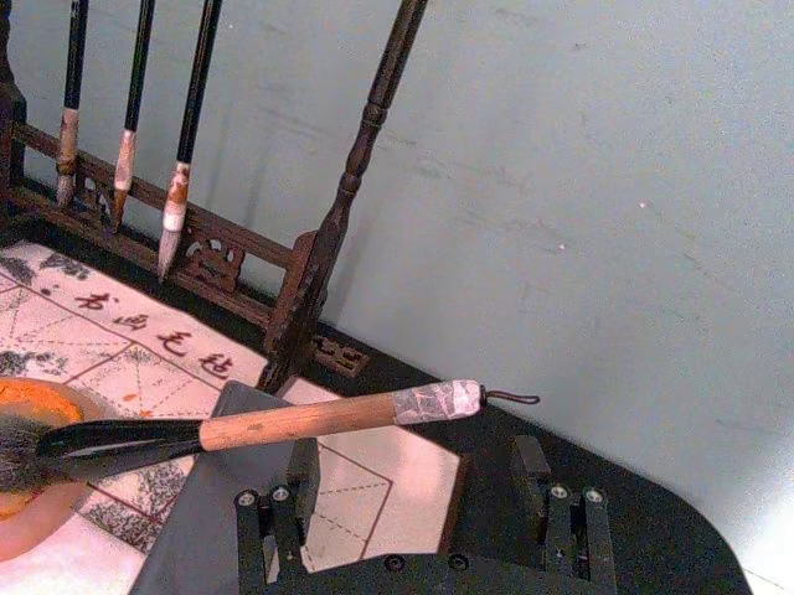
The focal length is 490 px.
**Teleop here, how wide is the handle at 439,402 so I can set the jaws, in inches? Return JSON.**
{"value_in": 0.5}

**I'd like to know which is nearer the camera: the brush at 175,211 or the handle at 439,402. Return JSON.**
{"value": "handle"}

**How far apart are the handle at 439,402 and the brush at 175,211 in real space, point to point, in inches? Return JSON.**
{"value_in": 8.4}

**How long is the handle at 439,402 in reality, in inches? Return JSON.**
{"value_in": 4.4}

